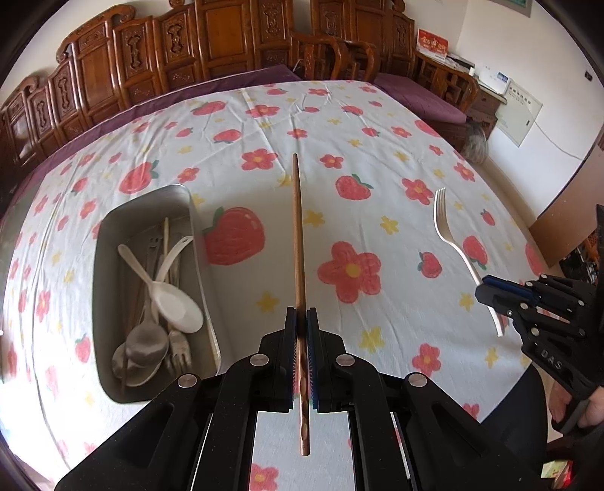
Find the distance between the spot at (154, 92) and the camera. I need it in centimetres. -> That's 76.5 cm.
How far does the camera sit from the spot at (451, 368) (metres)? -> Roughly 0.187 m.
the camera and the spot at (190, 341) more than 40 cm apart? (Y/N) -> N.
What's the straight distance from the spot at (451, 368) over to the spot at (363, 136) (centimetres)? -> About 38.6 cm apart.
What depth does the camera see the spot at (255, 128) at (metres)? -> Around 0.367 m.
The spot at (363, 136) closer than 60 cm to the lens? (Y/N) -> Y.
